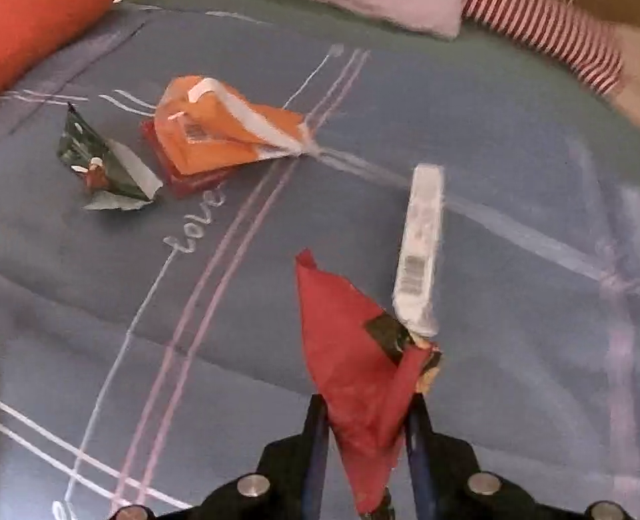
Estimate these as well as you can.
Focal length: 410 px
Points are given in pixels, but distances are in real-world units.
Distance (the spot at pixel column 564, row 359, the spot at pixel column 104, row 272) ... 14.0 in
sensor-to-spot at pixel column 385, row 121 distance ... 16.7 in
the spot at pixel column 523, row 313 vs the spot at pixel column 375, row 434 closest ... the spot at pixel column 375, row 434
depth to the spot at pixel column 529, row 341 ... 11.1 in
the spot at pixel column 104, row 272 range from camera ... 10.5 in
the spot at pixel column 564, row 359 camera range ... 10.9 in
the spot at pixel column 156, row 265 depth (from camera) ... 10.9 in
